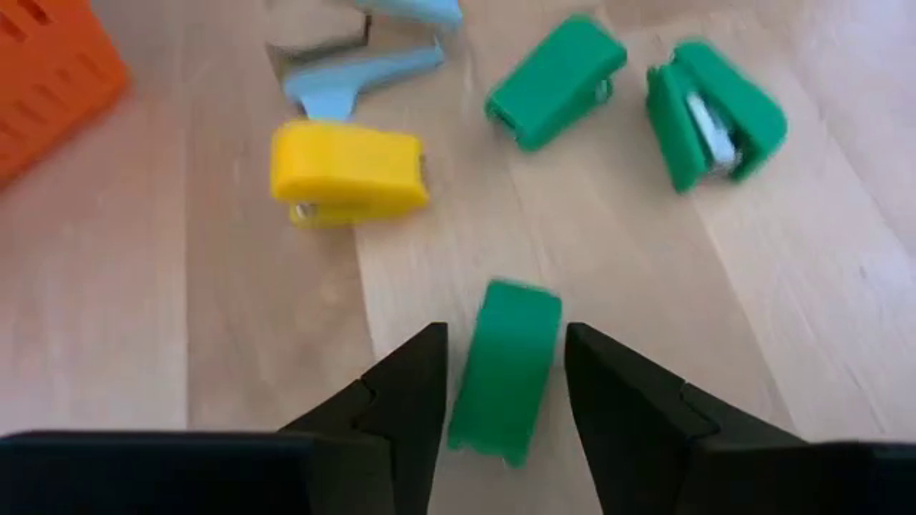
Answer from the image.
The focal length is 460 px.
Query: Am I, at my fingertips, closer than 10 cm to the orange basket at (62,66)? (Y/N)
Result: N.
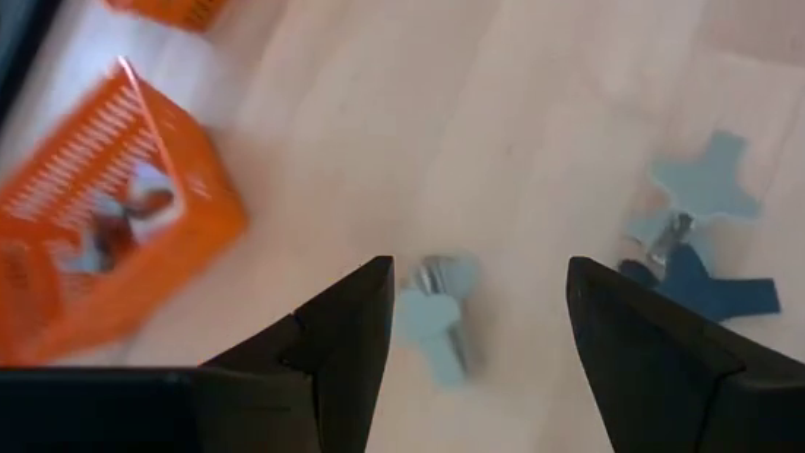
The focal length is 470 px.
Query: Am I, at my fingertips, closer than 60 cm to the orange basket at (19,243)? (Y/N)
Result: Y.
